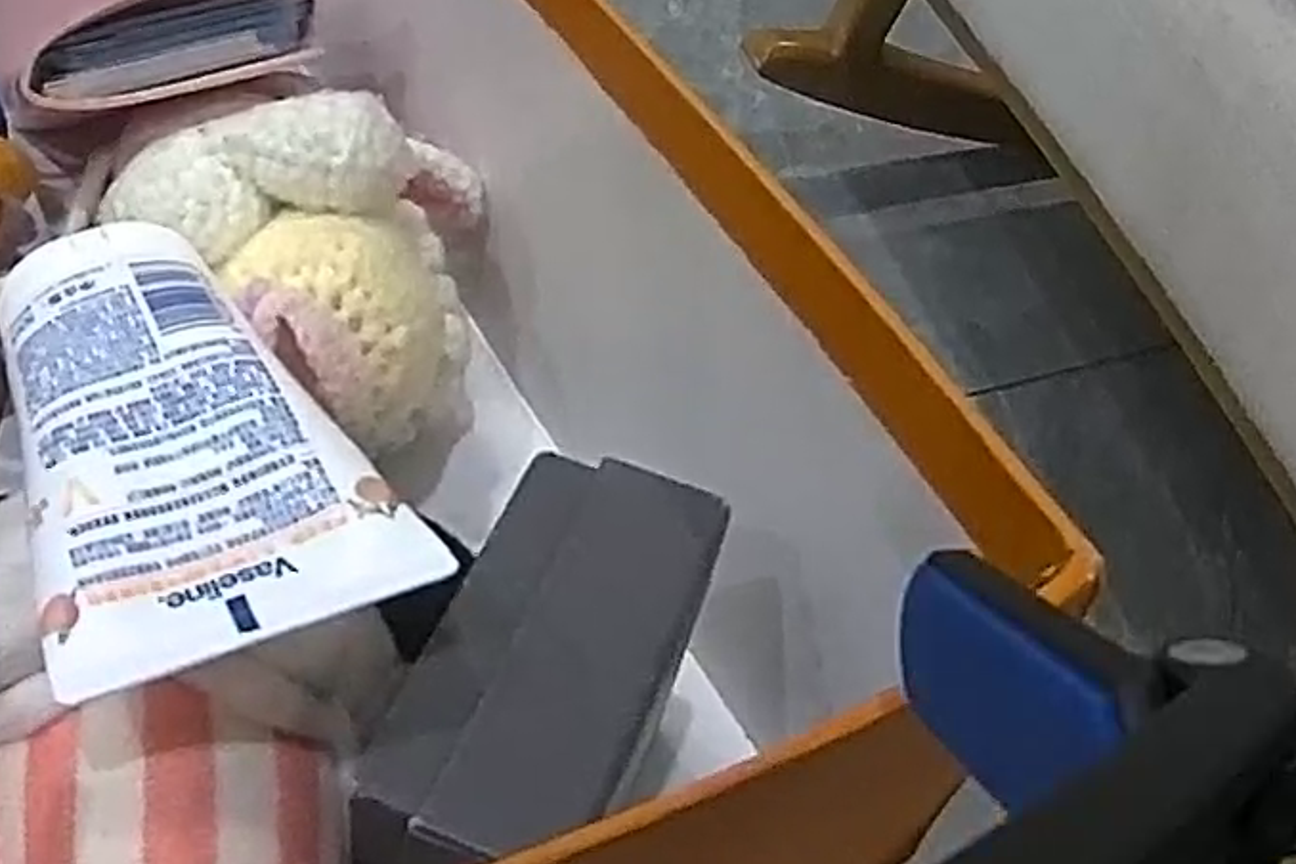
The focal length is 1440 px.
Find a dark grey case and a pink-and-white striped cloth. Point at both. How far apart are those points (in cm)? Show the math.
Dark grey case: pixel (570, 652), depth ≈ 20.1 cm
Pink-and-white striped cloth: pixel (150, 805), depth ≈ 18.0 cm
Difference across the image ≈ 6.0 cm
Depth difference = 20.1 - 18.0 = 2.1 cm
Distance = √(difference across the image² + depth difference²) = √(6.0² + 2.1²) = 6.4 cm
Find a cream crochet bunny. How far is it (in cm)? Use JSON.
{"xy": [322, 251], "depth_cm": 27.9}
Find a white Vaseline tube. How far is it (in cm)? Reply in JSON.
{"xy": [188, 442], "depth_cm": 21.4}
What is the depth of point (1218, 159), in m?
0.563
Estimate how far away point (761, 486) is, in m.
0.245
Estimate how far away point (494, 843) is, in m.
0.179
